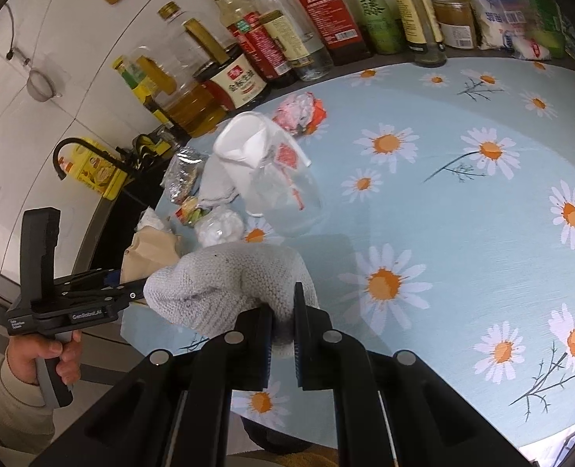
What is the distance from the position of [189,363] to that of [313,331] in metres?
0.046

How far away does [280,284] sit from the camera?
0.101 m

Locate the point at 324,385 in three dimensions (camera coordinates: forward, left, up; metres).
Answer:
(0.065, -0.012, -0.048)

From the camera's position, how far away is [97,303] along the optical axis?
0.457 feet

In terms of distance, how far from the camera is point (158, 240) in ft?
0.726

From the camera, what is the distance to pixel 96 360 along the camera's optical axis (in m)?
0.579

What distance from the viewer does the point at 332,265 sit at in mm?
185

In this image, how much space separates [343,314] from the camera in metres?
0.163

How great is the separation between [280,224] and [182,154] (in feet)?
0.638

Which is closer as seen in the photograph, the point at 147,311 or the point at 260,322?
the point at 260,322

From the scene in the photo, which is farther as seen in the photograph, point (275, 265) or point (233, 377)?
point (275, 265)

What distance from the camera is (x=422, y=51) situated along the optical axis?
0.674 ft

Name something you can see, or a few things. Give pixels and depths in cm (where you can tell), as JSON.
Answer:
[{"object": "grey knitted cloth ball", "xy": [228, 282], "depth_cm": 10.1}, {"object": "clear cup", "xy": [283, 185]}]

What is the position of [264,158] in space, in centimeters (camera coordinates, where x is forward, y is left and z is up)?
(18.2, 1.8, 5.9)

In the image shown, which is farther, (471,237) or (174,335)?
(174,335)

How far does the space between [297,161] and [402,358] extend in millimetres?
159

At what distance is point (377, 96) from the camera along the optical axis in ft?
0.803

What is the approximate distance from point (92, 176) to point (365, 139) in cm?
81.3
